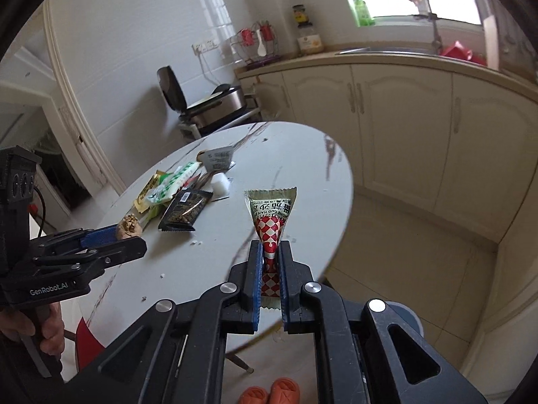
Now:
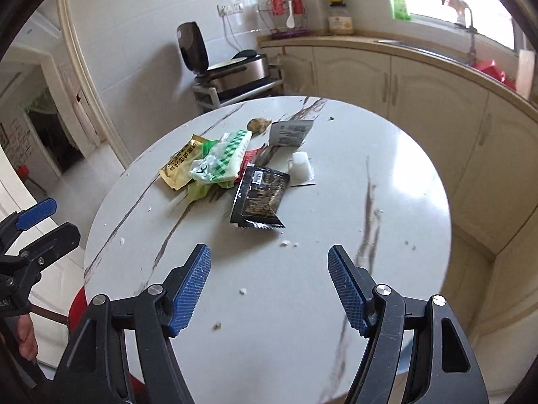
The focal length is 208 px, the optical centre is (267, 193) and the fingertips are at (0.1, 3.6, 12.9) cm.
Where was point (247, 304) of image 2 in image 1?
[164, 284]
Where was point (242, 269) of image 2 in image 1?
[165, 261]
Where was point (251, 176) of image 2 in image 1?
[180, 197]
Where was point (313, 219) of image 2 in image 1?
[217, 224]
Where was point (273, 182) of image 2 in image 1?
[195, 199]
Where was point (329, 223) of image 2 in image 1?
[229, 226]
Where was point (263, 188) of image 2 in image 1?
[186, 204]
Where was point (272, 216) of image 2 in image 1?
[184, 223]
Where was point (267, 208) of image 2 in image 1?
[181, 217]
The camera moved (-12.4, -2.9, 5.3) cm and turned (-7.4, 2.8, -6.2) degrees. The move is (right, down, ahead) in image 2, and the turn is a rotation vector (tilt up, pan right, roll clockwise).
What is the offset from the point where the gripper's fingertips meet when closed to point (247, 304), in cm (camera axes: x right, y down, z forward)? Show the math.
Same point in image 1: (164, 284)
Lens distortion: too large to triangulate
Estimated depth ≈ 15.6 cm
Right of the camera ≈ -1.7 cm
Down from the camera ≈ 9.2 cm
From the fingertips = (right, down, depth) - fingertips = (-1.7, 9.2, 15.6) - (0.1, 3.6, 12.9) = (-1.8, 5.6, 2.7) cm
Between the fingers? no
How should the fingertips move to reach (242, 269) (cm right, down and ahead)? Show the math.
Same point in image 1: (165, 261)
Lens distortion: too large to triangulate
Estimated depth ≈ 18.1 cm
Right of the camera ≈ -2.3 cm
Down from the camera ≈ 7.0 cm
From the fingertips = (right, down, depth) - fingertips = (-2.3, 7.0, 18.1) - (0.1, 3.6, 12.9) = (-2.4, 3.4, 5.2) cm
Between the fingers? no
